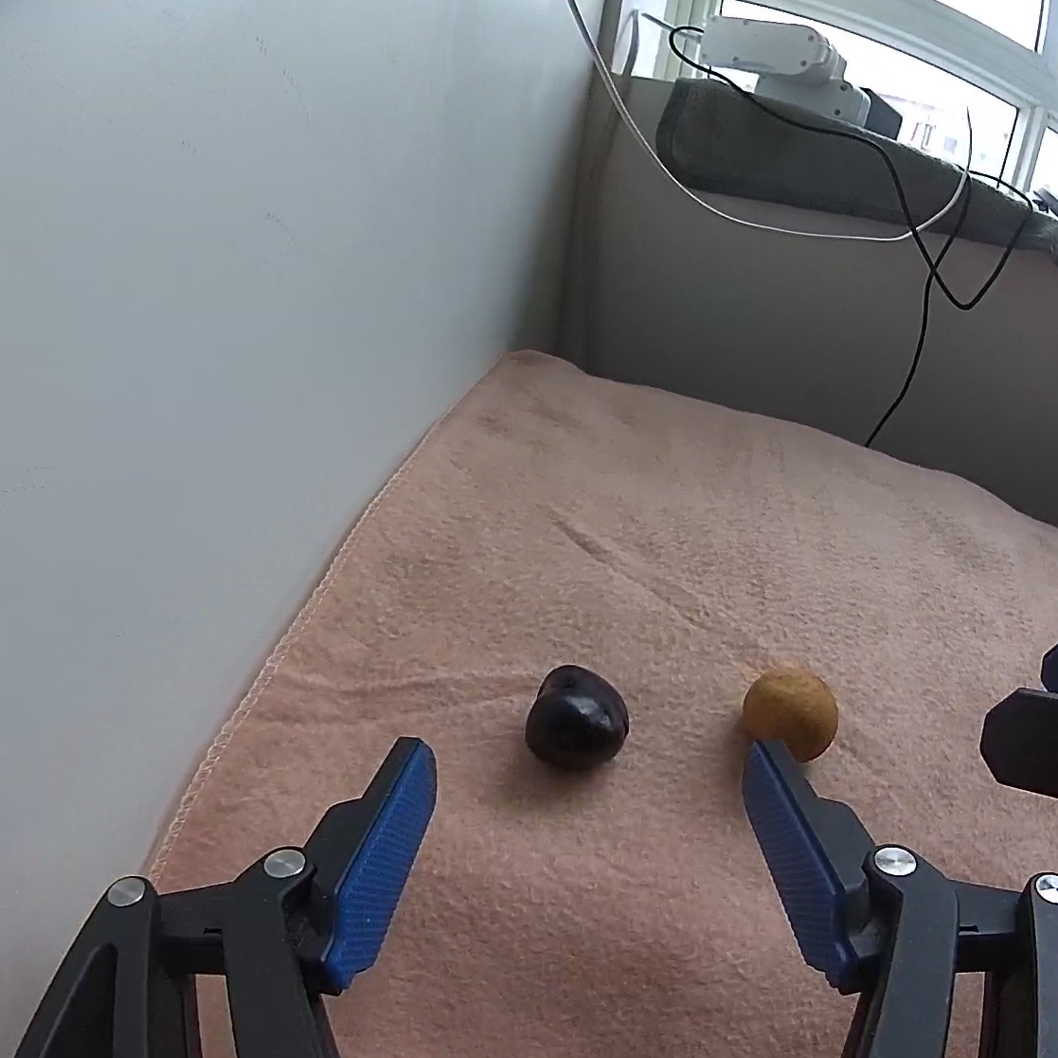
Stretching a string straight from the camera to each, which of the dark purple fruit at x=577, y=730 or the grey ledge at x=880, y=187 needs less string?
the dark purple fruit
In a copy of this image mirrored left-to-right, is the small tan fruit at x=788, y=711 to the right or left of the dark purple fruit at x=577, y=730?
left
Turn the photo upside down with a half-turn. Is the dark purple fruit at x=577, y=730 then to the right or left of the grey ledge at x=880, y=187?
right
